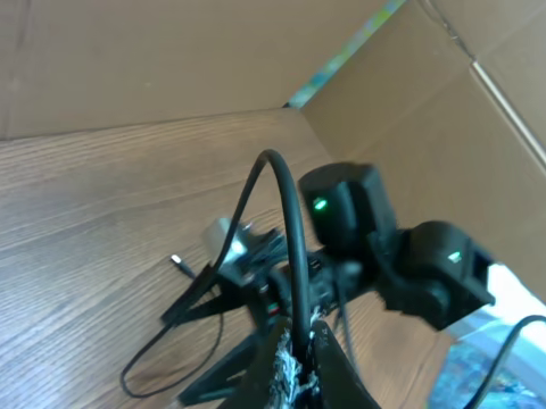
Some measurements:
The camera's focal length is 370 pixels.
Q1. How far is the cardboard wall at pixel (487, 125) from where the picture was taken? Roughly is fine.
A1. 81 cm

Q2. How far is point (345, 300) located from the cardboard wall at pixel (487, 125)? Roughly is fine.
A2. 70 cm

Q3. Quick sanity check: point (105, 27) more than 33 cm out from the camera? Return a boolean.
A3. true

